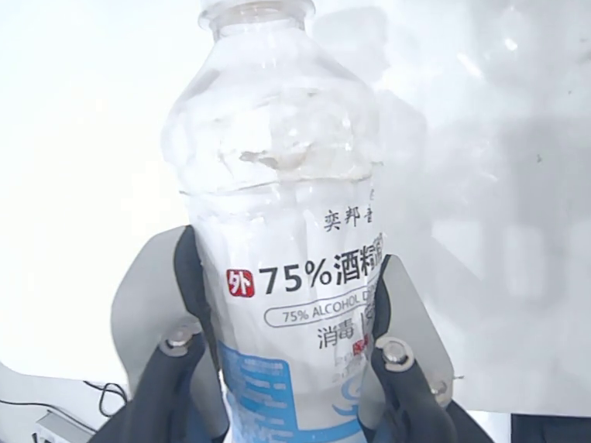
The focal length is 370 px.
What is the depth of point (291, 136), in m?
0.089
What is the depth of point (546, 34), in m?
0.126
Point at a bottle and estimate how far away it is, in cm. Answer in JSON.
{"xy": [270, 136], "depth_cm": 8.8}
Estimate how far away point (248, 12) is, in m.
0.093
